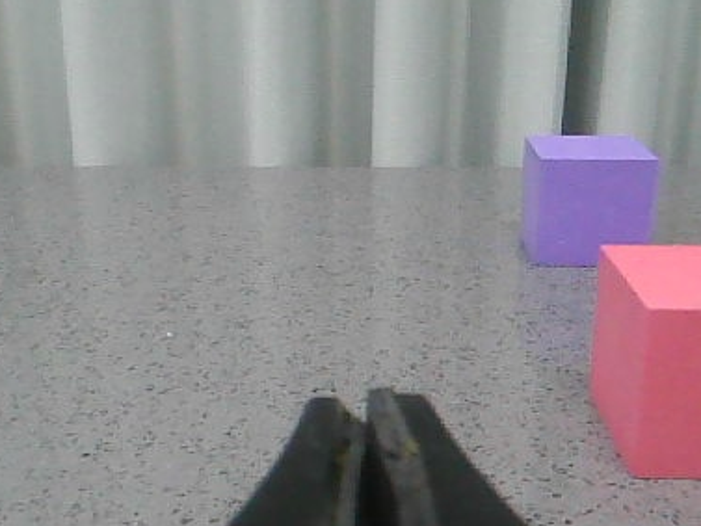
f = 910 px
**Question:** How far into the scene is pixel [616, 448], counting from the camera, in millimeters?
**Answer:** about 316 mm

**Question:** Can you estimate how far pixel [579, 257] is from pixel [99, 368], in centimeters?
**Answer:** about 25.6 cm

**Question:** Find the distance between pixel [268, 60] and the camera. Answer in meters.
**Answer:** about 0.679 m

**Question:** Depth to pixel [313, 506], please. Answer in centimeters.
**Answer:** about 8.4 cm

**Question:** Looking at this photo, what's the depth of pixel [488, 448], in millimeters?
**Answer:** about 316 mm

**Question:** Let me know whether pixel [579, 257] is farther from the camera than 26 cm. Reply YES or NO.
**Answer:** YES

